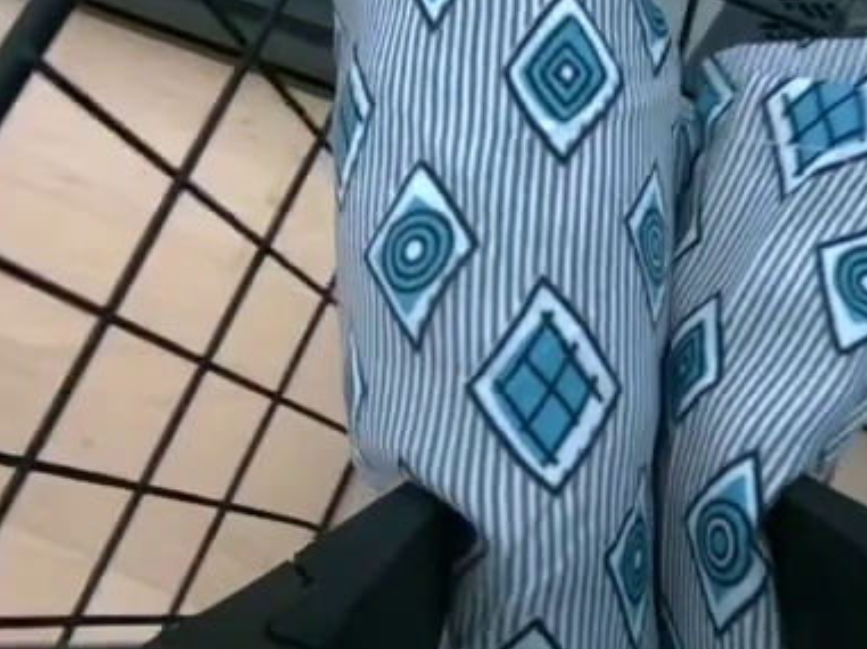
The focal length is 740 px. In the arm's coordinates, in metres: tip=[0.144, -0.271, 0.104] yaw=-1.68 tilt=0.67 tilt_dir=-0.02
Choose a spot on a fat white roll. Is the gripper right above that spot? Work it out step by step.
Fat white roll: at (526, 299)
Where the gripper would land: (597, 497)
Gap right in the picture ~ -0.008 m
Gap up in the picture ~ 0.021 m
Picture right, in the arm's axes = (cos(yaw), sin(yaw)) = (cos(-1.68), sin(-1.68)) = (-0.109, -0.994)
Picture up, in the arm's axes = (-sin(yaw), cos(yaw)) = (0.994, -0.109)
Move = gap right * picture right + gap up * picture up = -0.008 * (-0.109, -0.994) + 0.021 * (0.994, -0.109) = (0.022, 0.006) m
New position = tip + move = (0.144, -0.271) + (0.022, 0.006) = (0.166, -0.265) m
Distance to move = sqrt(0.022**2 + 0.006**2) = 0.023 m
Lined up (within 0.02 m)? 0.023 >= 0.02, so no
